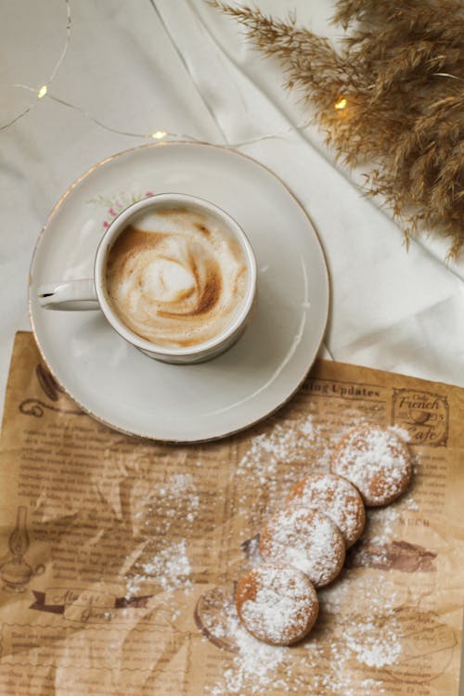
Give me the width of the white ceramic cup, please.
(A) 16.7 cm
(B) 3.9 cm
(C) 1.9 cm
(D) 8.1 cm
D
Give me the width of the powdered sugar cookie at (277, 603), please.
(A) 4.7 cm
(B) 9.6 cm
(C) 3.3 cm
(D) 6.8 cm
A
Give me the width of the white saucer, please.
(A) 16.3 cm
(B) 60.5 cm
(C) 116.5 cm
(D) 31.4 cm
A
